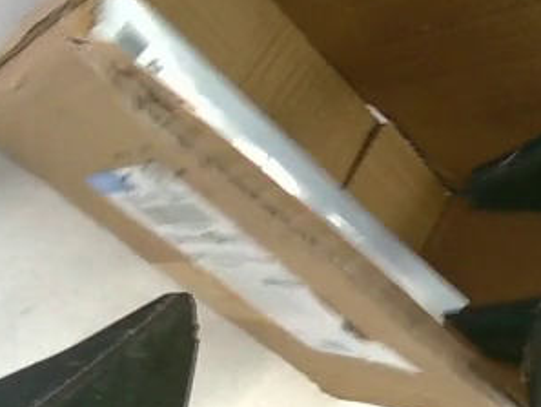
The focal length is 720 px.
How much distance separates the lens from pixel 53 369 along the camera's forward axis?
0.354 ft

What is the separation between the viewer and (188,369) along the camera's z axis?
15.5 cm

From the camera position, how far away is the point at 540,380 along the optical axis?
0.427 ft

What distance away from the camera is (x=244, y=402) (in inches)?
13.25

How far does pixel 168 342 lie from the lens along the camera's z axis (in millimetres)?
138
